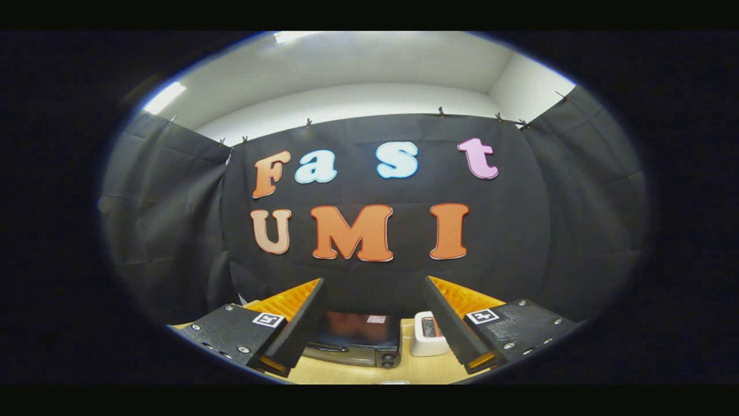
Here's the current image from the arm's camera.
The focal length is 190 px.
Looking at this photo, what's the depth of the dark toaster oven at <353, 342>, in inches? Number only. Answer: 16.6
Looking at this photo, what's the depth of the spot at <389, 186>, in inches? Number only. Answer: 29.5
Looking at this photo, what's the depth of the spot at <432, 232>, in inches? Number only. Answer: 28.2
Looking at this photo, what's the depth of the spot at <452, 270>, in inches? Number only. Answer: 27.4
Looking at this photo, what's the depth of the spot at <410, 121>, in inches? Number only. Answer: 29.9
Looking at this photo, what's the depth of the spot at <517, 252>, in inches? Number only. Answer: 25.8
